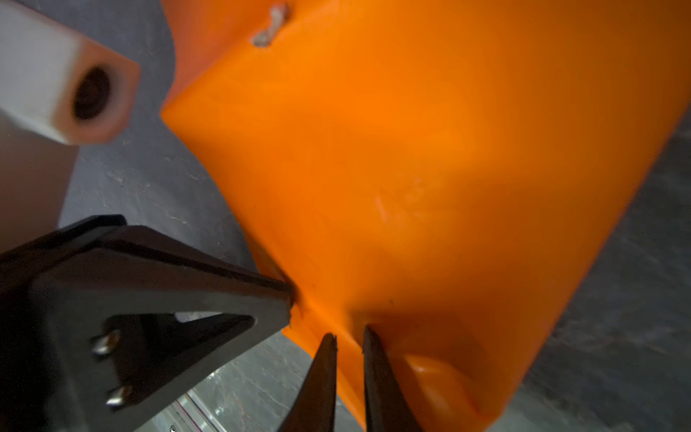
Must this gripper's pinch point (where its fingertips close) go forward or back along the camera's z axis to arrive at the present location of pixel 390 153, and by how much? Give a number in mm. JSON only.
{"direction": "back", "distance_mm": 28}

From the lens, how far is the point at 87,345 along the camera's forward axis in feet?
0.27

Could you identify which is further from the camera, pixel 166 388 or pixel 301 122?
pixel 166 388

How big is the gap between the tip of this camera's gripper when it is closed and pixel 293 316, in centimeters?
4.4

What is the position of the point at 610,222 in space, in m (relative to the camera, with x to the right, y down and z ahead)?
(0.069, 0.004, 0.064)

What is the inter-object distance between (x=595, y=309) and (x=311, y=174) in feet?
0.31

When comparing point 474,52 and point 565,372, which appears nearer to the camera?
point 474,52

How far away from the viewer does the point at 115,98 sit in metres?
0.08

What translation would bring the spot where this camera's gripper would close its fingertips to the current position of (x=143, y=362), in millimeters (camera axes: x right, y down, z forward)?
(-84, 9, 5)

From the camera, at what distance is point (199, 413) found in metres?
0.24

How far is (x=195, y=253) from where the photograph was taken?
0.357 feet

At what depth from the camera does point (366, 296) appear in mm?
95

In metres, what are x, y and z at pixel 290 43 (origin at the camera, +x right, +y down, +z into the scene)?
(-0.018, -0.046, 0.072)

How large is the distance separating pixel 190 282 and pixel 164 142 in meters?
0.12

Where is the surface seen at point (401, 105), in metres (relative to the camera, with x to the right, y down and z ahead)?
(0.013, -0.024, 0.061)

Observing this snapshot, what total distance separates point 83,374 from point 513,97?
0.491 feet

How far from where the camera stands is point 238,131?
3.63 inches

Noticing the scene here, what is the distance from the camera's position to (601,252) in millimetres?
67

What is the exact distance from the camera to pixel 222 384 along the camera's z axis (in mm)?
199

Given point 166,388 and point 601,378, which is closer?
point 601,378

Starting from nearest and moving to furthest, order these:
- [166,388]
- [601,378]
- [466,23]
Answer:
[466,23] < [601,378] < [166,388]

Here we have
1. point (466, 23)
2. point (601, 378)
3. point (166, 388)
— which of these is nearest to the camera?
point (466, 23)

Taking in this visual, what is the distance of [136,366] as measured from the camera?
96mm

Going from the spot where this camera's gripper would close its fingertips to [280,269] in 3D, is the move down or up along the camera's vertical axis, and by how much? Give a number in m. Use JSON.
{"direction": "up", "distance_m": 0.023}

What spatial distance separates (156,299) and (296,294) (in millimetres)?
54

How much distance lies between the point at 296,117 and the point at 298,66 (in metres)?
0.01

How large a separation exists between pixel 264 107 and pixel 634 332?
5.01 inches
